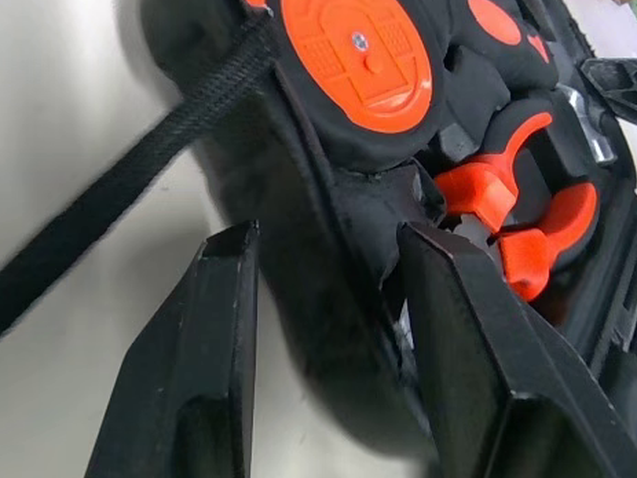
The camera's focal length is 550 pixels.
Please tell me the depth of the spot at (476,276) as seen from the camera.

8.1 centimeters

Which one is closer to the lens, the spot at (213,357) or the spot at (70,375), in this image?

the spot at (213,357)

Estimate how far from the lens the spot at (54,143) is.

10.0 centimeters

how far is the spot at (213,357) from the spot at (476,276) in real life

4.0 centimeters

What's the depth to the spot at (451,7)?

18.2 centimeters

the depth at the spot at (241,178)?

11.4 centimeters

